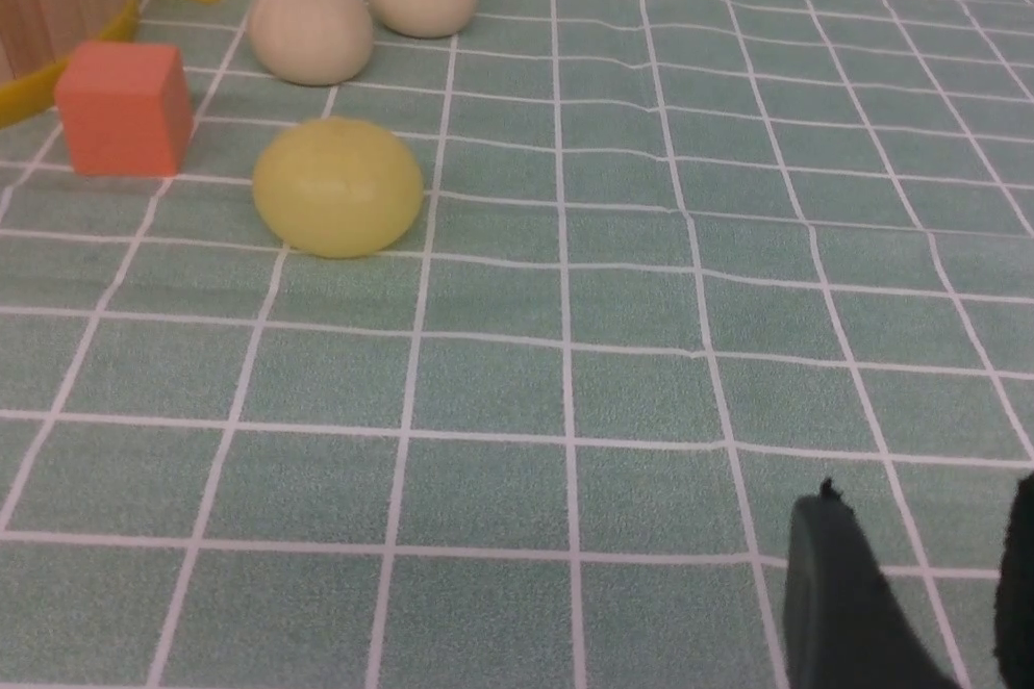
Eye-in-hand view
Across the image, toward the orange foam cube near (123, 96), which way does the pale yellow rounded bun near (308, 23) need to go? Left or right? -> left
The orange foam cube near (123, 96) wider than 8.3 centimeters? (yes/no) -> no
